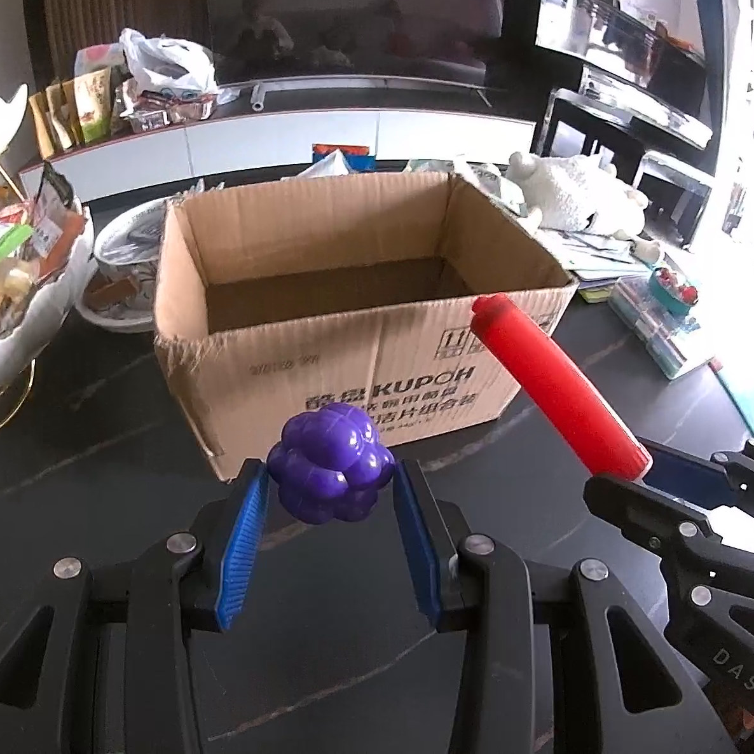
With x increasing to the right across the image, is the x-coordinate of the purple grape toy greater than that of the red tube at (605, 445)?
No
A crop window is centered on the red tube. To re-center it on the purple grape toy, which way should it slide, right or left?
Left
